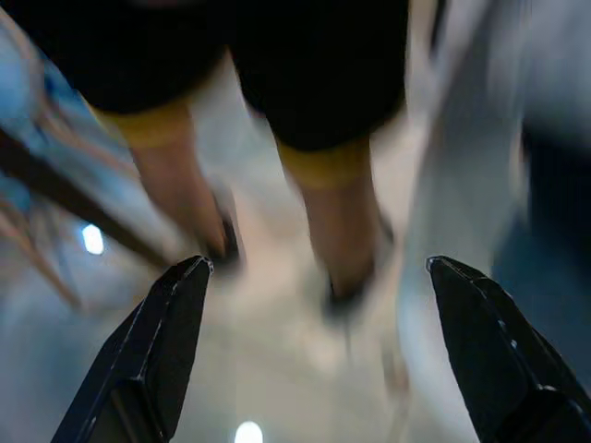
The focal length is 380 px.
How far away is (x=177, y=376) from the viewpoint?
0.267ft

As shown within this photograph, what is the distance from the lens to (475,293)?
0.284 feet

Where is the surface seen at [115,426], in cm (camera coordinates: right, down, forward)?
(-3.1, 3.5, 6.4)

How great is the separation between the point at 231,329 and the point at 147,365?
0.792 meters

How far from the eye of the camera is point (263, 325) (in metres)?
0.814

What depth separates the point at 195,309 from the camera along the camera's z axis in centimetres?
9.7

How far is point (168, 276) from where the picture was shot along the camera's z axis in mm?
92

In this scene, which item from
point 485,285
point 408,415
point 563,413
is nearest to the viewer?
point 563,413

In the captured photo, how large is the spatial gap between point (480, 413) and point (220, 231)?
66.6 cm

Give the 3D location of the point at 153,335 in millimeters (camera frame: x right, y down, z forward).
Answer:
(-28, 23, 73)

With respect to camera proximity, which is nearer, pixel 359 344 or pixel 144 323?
pixel 144 323

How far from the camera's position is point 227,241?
76.3 centimetres

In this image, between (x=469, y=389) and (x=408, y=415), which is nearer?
(x=469, y=389)

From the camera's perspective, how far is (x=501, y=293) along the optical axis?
0.276ft

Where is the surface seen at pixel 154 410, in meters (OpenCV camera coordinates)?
(-0.027, 0.036, 0.071)

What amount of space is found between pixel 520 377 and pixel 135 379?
69 mm

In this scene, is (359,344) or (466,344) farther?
(359,344)

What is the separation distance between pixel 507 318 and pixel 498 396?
1.5 centimetres

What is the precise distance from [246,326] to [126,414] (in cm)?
78.3

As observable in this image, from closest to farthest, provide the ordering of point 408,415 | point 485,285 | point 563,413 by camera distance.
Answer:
point 563,413 → point 485,285 → point 408,415

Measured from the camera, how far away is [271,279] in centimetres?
84.8

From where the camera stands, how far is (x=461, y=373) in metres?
0.091

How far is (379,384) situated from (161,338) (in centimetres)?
72.8
